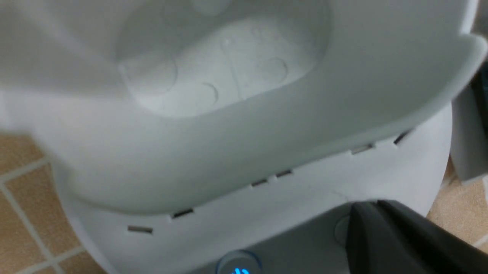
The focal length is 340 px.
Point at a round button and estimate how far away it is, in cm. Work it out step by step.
Pixel: (341, 229)
Edge pixels: (339, 245), (342, 217)
Size in pixels = √((342 - 339)² + (245 - 217)²) = 28 px
True size ≈ 1.0 cm
Depth = focal length × true size / size in pixels = 340 × 1.0 / 28 = 12.1 cm
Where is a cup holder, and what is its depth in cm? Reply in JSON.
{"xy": [228, 76], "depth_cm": 10.3}
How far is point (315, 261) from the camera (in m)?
0.12
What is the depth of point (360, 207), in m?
0.11
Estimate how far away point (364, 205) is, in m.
0.11
